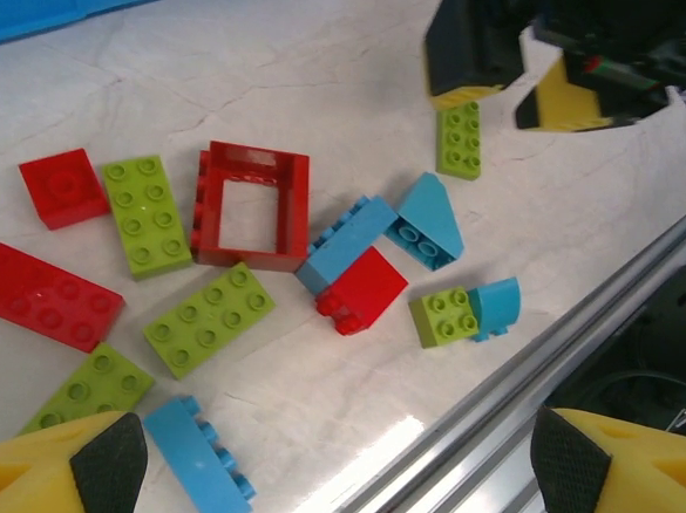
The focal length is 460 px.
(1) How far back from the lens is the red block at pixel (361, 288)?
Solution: 10.1 in.
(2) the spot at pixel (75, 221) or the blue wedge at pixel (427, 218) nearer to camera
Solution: The spot at pixel (75, 221) is closer.
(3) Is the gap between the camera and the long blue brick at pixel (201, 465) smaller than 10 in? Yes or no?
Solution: yes
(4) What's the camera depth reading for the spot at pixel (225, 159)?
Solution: Estimated at 10.6 in.
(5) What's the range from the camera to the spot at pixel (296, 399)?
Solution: Estimated at 10.2 in.
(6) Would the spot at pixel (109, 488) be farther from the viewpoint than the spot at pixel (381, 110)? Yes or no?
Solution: no
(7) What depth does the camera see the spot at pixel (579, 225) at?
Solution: 14.5 in from the camera.
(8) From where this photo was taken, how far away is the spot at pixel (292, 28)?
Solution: Roughly 13.1 in.
